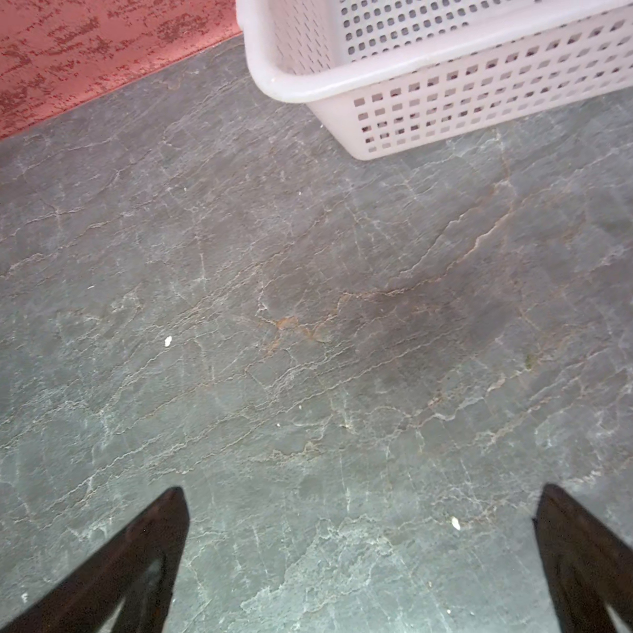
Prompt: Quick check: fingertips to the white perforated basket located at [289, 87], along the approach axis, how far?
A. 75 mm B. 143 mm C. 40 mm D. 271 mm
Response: B. 143 mm

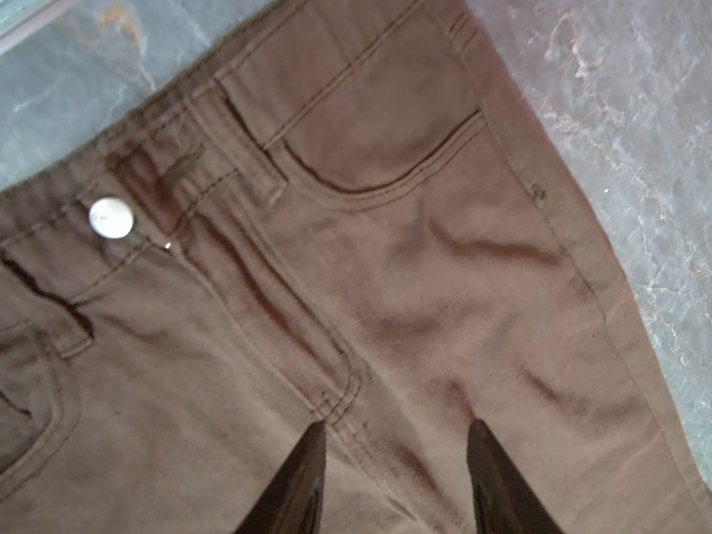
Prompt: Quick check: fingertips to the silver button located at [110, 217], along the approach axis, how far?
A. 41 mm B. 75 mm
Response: B. 75 mm

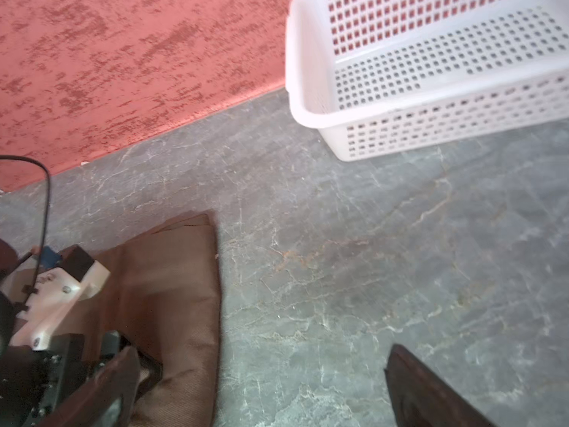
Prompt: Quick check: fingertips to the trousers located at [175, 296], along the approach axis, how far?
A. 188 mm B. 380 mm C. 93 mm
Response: A. 188 mm

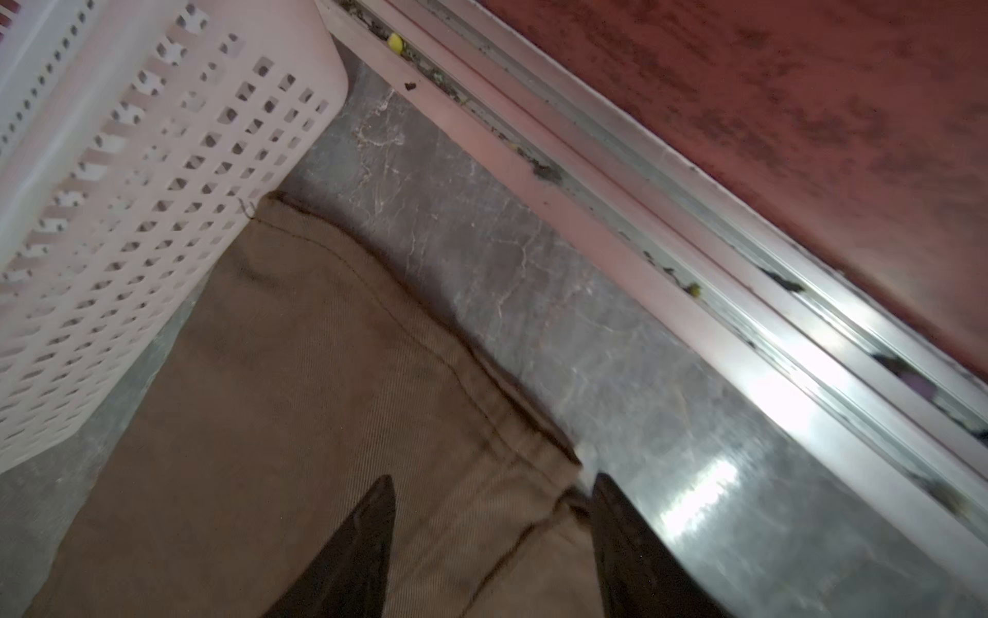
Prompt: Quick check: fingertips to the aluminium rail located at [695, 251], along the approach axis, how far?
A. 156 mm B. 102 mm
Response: B. 102 mm

